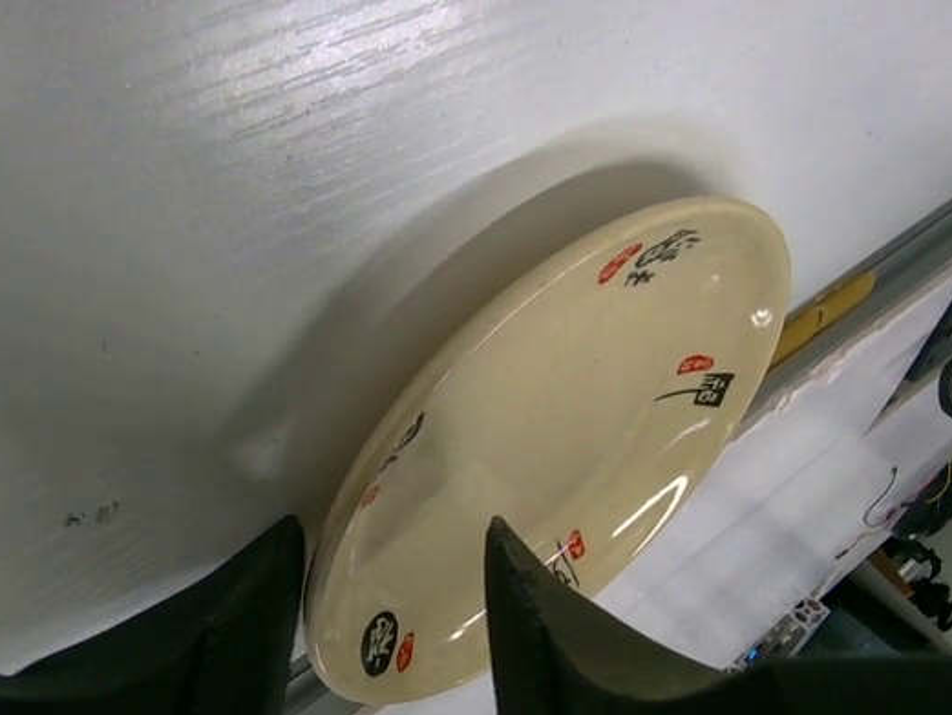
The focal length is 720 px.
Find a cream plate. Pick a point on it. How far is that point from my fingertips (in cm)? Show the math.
Where the fingertips would meet: at (389, 526), depth ≈ 14.9 cm
Cream plate: at (574, 412), depth ≈ 18.7 cm
Forward = object depth - fingertip depth = 18.7 - 14.9 = 3.8 cm
Right of the fingertips ≈ 4.7 cm
Down from the fingertips ≈ -2.5 cm
Total distance = √(forward² + right² + down²) = √(3.8² + 4.7² + (-2.5)²) = 6.5 cm
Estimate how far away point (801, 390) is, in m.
0.28
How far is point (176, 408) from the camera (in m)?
0.11
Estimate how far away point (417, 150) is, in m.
0.11
